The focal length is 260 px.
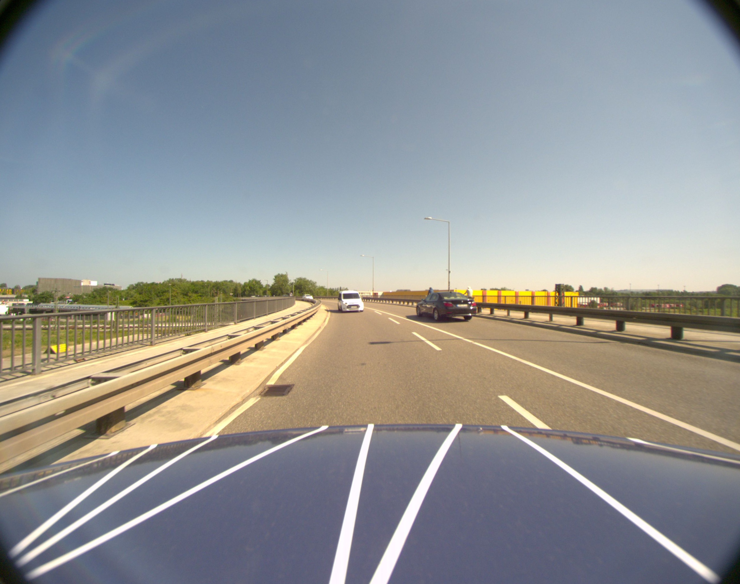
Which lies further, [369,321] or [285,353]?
[369,321]

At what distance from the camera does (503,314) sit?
1567 centimetres

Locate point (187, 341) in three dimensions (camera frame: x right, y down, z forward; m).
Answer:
(-5.70, 1.43, 8.04)

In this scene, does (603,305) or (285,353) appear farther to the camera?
(603,305)

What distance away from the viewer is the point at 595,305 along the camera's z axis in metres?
11.4

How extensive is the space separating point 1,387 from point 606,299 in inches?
667

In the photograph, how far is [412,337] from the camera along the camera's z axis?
939 cm

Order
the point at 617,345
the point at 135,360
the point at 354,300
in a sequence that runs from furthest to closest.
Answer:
1. the point at 354,300
2. the point at 617,345
3. the point at 135,360

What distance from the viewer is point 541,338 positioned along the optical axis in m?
8.43

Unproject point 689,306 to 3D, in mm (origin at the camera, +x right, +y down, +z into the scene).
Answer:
(9809, 358, 8011)

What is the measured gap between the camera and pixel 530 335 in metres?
9.05

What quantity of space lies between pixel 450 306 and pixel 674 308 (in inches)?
280

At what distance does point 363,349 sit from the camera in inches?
299

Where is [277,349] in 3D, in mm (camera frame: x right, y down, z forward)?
(-2701, 1561, 7444)

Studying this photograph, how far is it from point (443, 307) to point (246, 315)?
30.8 ft

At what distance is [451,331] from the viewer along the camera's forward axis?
10494 mm

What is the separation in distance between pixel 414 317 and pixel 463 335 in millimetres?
6979

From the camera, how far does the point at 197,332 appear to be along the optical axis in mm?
8548

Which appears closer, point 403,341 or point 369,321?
point 403,341

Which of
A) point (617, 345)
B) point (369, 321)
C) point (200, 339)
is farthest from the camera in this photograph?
point (369, 321)

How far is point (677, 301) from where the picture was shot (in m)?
8.48

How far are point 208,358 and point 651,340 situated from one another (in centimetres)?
1071

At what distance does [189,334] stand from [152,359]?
2.22 m
